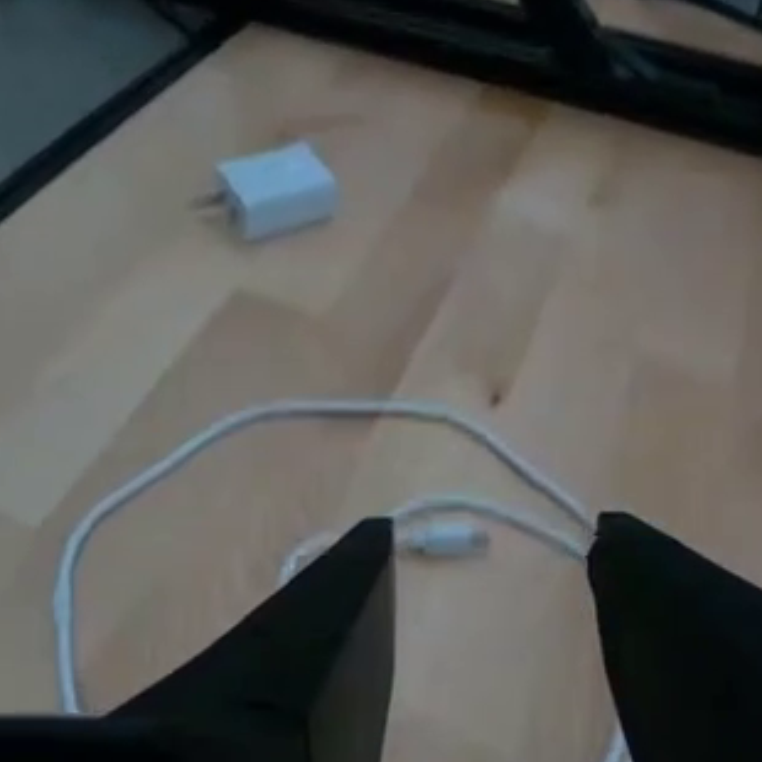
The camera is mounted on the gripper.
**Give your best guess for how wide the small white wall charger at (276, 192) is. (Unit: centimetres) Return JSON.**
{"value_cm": 5}

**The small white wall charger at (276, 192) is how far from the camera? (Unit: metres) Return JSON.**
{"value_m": 0.35}

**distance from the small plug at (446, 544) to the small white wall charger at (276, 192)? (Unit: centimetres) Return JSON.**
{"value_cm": 18}

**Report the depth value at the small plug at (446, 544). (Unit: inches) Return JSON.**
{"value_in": 11}

